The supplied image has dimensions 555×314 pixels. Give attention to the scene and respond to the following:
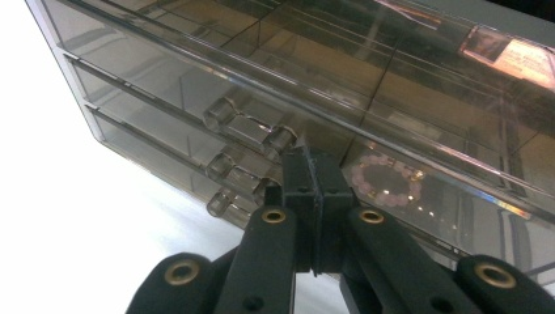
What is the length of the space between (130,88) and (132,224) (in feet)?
0.260

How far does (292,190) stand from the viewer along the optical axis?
0.078 metres

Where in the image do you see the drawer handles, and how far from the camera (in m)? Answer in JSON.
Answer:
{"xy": [253, 131], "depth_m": 0.102}

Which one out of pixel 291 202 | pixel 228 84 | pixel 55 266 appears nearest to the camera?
pixel 291 202

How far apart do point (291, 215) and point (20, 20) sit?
1.149 ft

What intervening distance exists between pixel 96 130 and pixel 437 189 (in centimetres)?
19.8

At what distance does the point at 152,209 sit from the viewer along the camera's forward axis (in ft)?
0.567

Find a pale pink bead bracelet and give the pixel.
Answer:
(385, 178)

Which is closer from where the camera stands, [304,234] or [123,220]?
[304,234]

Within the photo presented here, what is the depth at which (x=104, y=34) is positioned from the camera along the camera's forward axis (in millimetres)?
122

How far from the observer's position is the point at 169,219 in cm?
17.1

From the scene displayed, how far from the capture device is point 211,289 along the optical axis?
56mm

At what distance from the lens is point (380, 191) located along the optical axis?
0.094 metres

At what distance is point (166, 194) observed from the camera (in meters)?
0.181

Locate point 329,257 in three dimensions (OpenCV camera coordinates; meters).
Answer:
(0.015, 0.028, 0.080)

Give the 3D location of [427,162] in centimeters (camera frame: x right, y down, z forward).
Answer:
(4.3, 0.2, 8.1)

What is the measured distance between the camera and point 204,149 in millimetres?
141

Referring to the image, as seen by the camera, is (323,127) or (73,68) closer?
(323,127)

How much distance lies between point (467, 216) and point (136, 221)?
16.5 cm
